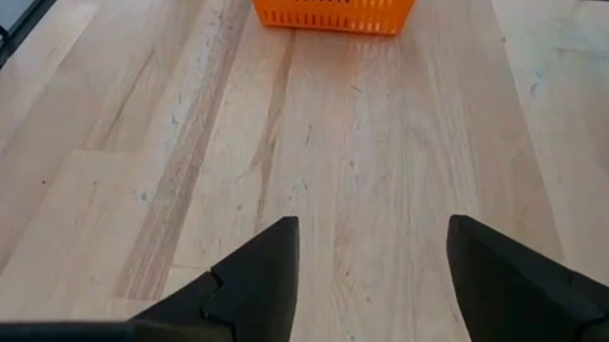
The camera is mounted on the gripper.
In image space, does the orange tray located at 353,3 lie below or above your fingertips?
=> Above.
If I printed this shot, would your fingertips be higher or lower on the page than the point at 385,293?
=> Higher.
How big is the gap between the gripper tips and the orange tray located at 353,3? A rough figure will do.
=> ~29 centimeters.
